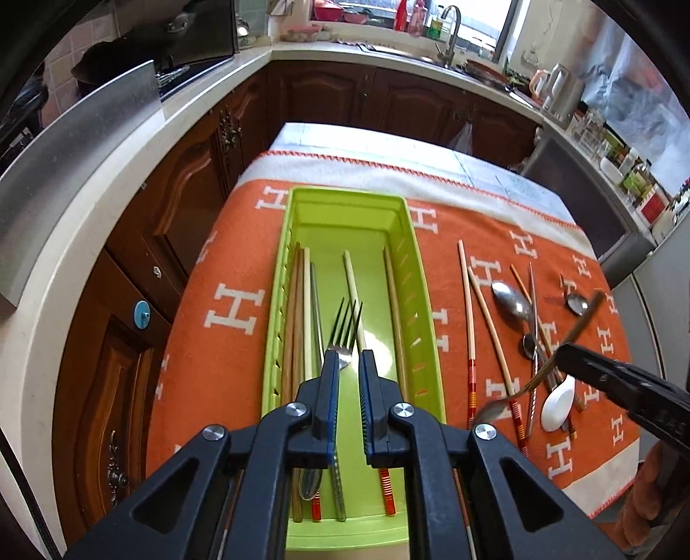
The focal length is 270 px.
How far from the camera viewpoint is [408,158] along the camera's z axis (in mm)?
405

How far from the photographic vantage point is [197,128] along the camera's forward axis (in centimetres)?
34.0

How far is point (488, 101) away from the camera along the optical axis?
0.70 m

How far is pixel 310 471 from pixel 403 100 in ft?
3.40

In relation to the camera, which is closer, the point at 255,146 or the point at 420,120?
the point at 255,146

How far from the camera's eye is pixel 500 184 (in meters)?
0.42

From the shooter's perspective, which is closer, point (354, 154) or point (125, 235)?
point (125, 235)

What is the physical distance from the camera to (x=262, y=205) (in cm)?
29.2

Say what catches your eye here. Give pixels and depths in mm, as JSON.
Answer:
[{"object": "fork", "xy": [345, 332], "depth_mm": 226}, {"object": "green tray", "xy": [406, 224], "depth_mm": 250}]

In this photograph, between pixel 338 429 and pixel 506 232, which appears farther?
pixel 506 232

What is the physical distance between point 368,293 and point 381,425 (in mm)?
180

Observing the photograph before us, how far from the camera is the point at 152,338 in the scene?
0.960 ft

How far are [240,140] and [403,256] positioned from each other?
58.1cm

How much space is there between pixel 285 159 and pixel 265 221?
135 mm

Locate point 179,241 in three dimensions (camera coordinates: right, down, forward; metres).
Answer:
(-0.270, -0.084, 0.369)

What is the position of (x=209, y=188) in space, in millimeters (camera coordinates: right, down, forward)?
(-270, -208, 456)

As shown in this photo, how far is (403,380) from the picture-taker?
0.680 feet

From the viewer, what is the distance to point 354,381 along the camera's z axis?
0.675 feet
